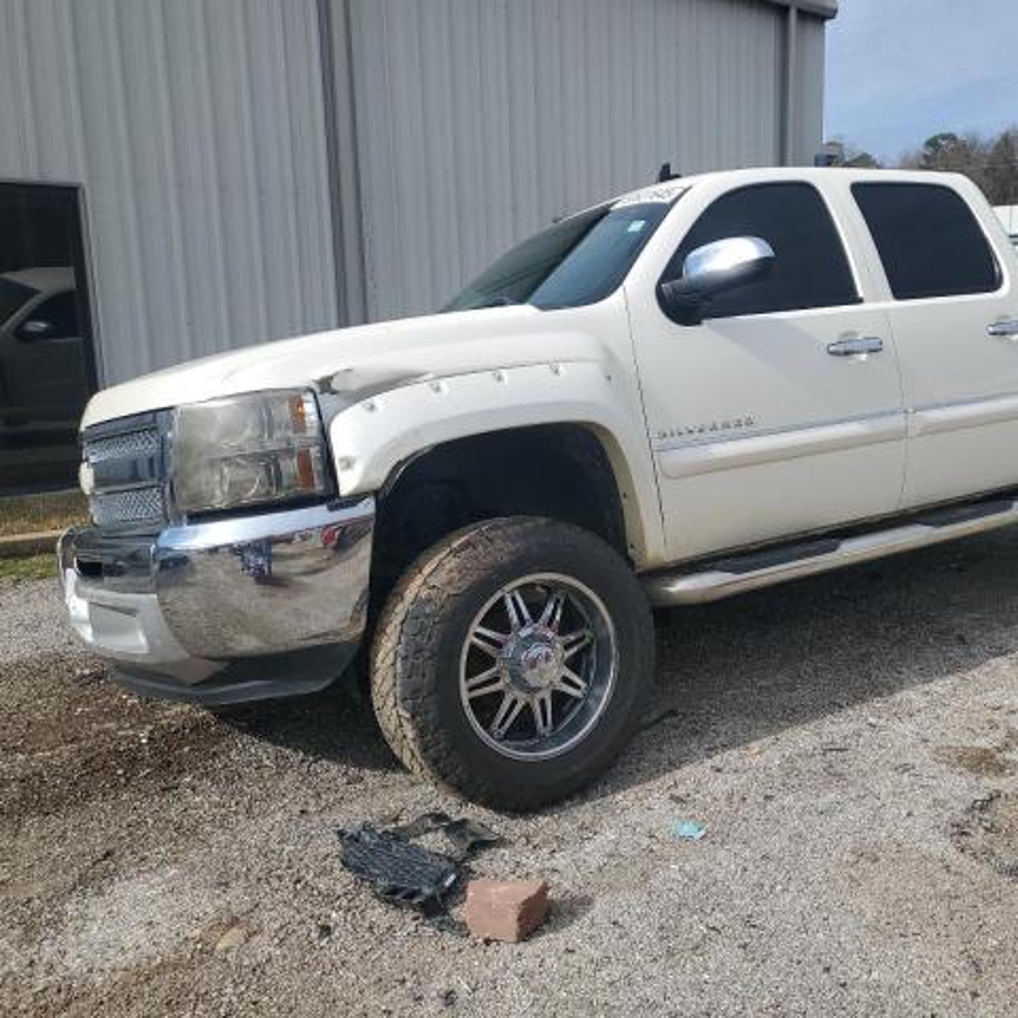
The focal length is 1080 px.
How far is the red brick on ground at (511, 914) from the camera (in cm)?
269.6
